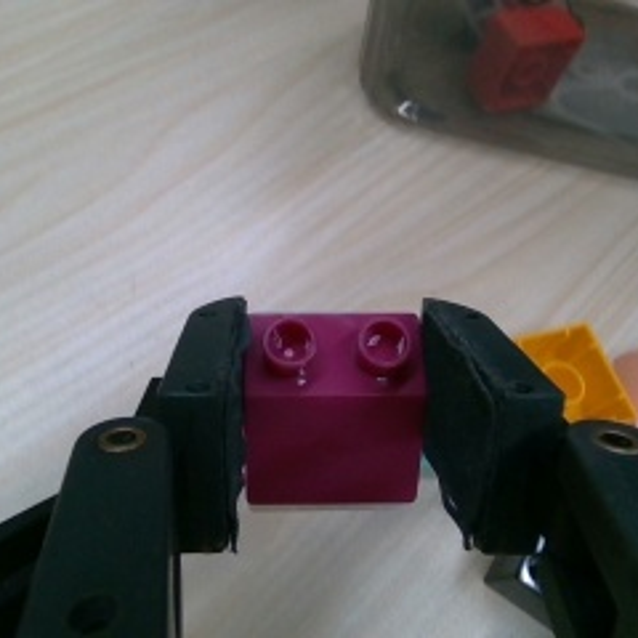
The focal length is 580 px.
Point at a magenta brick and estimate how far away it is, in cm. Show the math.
Position in the image: (333, 365)
Endpoints: (334, 315), (334, 503)
Size in the image = 503 - 315 = 188 px
Physical size ≈ 3.6 cm
Depth = focal length · physical size / size in the image = 580 · 3.6 / 188 = 11.1 cm
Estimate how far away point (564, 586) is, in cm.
6.9
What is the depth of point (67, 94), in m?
0.225
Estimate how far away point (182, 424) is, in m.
0.076
